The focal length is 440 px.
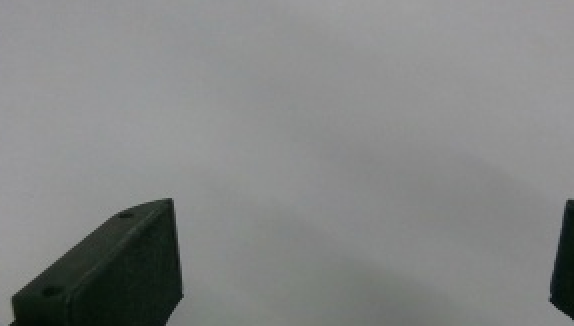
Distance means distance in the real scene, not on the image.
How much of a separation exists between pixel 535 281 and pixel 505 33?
0.106m

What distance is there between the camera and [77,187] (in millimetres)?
128

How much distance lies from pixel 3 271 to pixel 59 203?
0.021m

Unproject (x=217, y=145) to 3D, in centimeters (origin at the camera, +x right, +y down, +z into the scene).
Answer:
(-2.2, -0.5, 14.0)

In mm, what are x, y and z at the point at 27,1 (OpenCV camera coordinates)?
(-82, -51, 150)

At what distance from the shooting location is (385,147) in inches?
5.88

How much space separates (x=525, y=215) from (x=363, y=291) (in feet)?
0.224

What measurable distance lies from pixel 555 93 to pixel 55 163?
0.185m

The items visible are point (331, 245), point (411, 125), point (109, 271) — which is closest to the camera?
point (109, 271)

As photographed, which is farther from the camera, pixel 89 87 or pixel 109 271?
pixel 89 87

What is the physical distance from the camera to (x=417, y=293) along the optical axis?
13.0cm

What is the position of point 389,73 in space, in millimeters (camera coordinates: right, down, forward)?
(38, -34, 162)

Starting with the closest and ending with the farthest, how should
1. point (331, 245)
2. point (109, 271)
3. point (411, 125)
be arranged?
point (109, 271) < point (331, 245) < point (411, 125)

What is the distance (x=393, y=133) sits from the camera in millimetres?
152

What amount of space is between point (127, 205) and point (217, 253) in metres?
0.029

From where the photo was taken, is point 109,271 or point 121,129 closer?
point 109,271

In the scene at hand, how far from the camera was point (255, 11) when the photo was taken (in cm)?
16.3

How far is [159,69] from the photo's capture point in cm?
14.7

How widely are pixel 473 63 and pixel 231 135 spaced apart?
102 millimetres

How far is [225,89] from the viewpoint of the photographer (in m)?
0.149

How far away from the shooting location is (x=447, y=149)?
0.502 ft

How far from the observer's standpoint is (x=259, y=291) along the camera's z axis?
0.124 meters

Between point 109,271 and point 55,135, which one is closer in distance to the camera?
point 109,271
